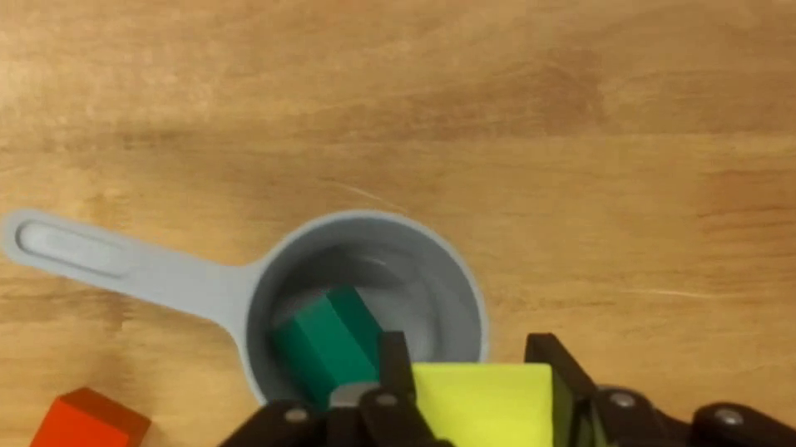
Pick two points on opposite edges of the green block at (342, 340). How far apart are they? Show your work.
Actual size ≈ 4.0 cm
Endpoints: (289, 376), (375, 319)
Size in pixels = √((375 - 289)² + (376 - 319)²) = 103 px
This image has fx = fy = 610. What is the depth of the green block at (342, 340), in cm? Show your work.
Depth = focal length × actual size / size in pixels = 610 × 4.0 / 103 = 23.7 cm
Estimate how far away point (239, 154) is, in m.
0.264
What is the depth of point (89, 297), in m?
0.260
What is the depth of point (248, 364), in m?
0.206
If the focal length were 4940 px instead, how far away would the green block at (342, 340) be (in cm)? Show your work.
Depth = focal length × actual size / size in pixels = 4940 × 4.0 / 103 = 191.8 cm
